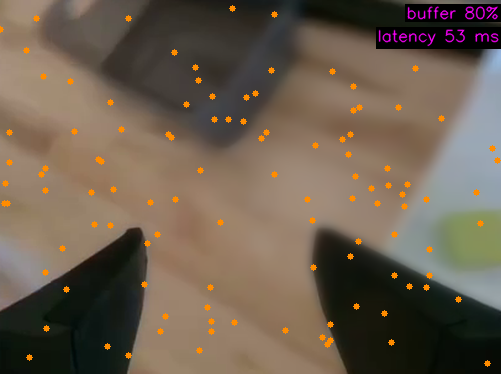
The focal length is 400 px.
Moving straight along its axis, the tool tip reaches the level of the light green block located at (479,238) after 11 cm.
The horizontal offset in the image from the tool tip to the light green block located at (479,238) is 15 cm to the right.
